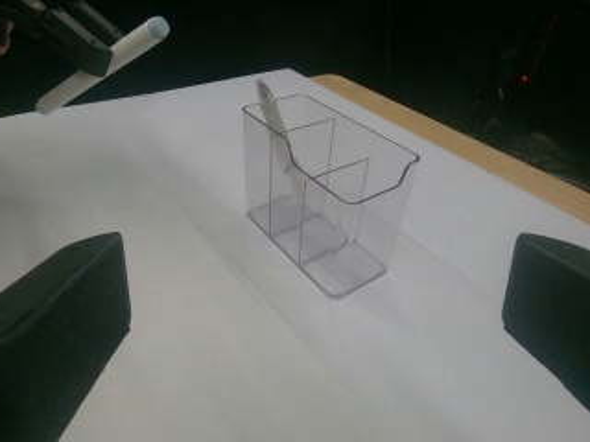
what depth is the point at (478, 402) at around 23.9 centimetres
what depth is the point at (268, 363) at around 24.9 centimetres
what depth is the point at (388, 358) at around 25.8 centimetres
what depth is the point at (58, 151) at around 43.2 centimetres
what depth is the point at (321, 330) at around 27.1 centimetres
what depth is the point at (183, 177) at around 40.8 centimetres
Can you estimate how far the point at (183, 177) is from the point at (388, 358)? around 26.6 centimetres
